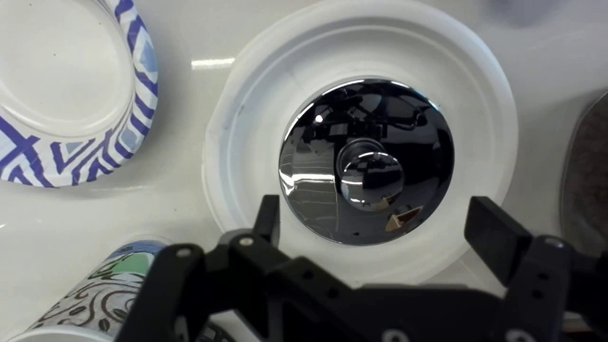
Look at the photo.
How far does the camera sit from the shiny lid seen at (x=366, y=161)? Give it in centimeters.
The shiny lid seen at (x=366, y=161) sits about 25cm away.
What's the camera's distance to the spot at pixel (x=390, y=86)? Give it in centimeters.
It's about 23cm away.
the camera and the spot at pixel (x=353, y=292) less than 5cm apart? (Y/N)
N
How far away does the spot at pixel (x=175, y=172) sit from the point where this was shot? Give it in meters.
I'd say 0.26m.
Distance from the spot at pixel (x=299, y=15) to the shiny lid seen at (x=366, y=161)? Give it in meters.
Around 0.11m, point to point.
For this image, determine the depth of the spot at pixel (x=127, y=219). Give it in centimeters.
Roughly 28cm from the viewpoint.
